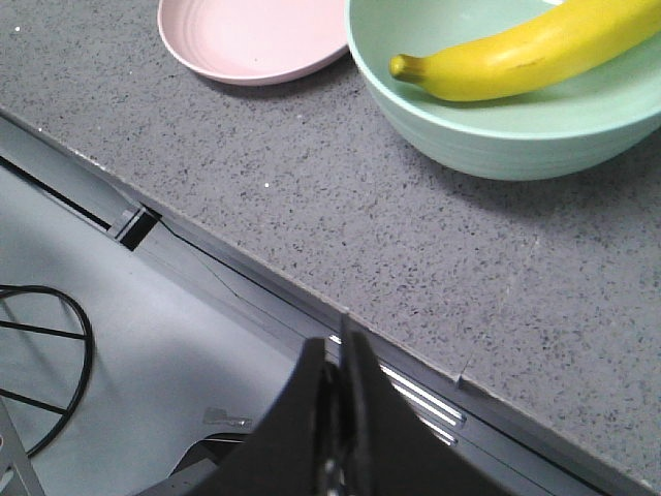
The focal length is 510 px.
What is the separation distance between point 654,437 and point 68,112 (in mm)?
464

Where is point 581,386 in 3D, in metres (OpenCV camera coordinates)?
(0.131, 0.077, 0.263)

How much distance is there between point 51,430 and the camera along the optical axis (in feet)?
3.962

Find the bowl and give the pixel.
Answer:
(516,128)

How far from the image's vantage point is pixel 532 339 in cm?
27.9

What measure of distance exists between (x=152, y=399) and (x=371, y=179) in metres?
1.062

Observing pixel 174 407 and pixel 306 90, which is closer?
pixel 306 90

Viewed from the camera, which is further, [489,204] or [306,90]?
[306,90]

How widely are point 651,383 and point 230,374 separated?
3.464ft

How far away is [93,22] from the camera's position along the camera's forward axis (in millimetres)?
480

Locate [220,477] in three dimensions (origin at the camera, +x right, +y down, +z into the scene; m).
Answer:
(-0.013, 0.030, 0.065)

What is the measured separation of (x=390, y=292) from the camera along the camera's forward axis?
1.003 feet

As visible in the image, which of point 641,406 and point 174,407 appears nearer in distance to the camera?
point 641,406

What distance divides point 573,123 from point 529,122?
0.084 ft

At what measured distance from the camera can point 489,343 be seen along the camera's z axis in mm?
282

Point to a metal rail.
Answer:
(413, 389)

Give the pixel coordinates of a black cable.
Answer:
(89, 351)

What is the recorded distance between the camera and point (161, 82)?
1.397 ft

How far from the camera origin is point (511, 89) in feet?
1.043

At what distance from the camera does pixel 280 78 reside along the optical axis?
1.217 ft
